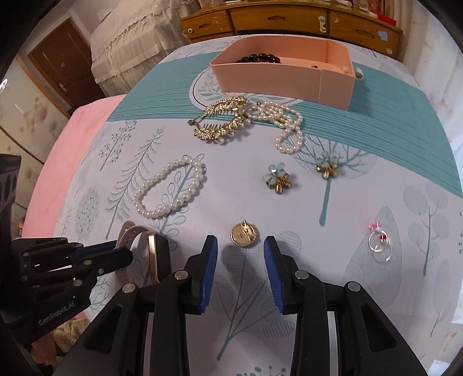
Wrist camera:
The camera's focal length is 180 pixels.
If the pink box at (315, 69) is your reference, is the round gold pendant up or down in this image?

down

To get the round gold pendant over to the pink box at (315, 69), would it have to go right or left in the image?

right

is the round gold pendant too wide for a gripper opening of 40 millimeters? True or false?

false

